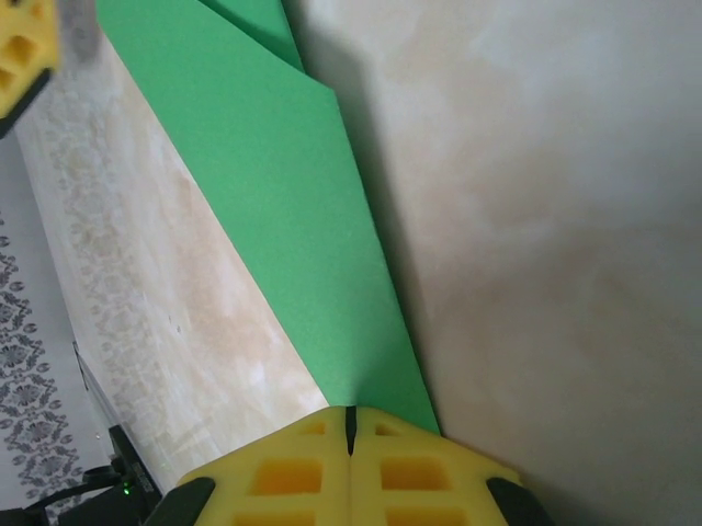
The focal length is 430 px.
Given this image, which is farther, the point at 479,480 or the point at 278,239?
the point at 278,239

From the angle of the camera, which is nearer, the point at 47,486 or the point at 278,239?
the point at 278,239

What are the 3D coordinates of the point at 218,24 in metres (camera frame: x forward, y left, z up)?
(0.085, 0.026, 0.049)

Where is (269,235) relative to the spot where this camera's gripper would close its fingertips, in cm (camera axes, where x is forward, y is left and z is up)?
(0.3, 1.9, 4.3)

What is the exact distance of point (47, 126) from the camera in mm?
310

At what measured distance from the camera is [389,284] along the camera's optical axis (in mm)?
75

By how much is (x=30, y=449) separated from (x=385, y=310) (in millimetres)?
724

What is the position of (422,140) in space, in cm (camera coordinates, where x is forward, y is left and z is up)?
(6.5, -1.1, 1.9)

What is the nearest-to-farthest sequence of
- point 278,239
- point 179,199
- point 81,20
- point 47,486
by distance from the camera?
point 278,239 → point 179,199 → point 81,20 → point 47,486

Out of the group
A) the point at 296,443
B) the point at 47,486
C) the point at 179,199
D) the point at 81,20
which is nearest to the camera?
the point at 296,443

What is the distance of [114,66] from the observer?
16.2 centimetres

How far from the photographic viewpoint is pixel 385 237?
76 mm

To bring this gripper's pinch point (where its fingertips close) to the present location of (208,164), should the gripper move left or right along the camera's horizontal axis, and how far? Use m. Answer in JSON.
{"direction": "left", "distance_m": 0.036}

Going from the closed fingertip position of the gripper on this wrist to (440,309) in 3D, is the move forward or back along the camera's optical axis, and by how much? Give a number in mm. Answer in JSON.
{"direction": "back", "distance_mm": 23}

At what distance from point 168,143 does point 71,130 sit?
0.516ft

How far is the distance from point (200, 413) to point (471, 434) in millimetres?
157

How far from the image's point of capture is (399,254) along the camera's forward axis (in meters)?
0.074

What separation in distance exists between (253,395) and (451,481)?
9.0cm

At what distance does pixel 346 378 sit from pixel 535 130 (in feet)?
0.204

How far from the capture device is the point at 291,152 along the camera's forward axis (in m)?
0.083

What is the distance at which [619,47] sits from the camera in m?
0.043

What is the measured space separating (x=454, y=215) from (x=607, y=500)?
4.4 centimetres

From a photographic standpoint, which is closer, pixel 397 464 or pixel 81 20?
pixel 397 464

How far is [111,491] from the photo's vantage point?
368 mm

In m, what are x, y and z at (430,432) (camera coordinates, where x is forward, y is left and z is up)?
(0.078, -0.014, -0.030)

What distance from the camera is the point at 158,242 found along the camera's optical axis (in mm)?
177

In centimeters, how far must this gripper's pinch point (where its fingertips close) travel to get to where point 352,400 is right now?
0.6
